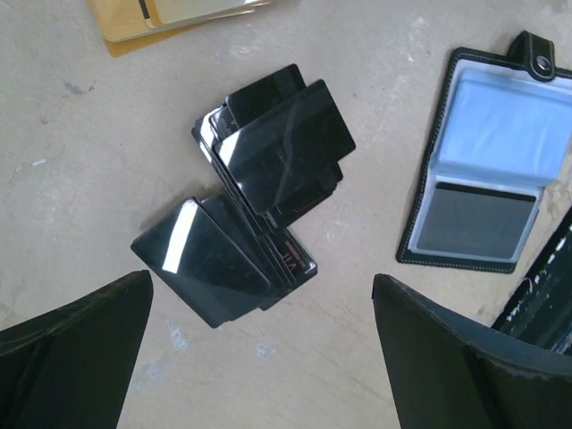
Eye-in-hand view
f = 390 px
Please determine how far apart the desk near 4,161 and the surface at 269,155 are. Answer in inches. Approximately 6.7 inches.
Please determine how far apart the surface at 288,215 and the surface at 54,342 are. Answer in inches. Approximately 7.5 inches.
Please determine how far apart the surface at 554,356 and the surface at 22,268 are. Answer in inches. Approximately 12.0 inches.
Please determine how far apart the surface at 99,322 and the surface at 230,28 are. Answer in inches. Approximately 7.8 inches.
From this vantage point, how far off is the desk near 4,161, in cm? Estimated at 24.2 centimeters.
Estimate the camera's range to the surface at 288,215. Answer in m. Estimated at 0.262 meters.
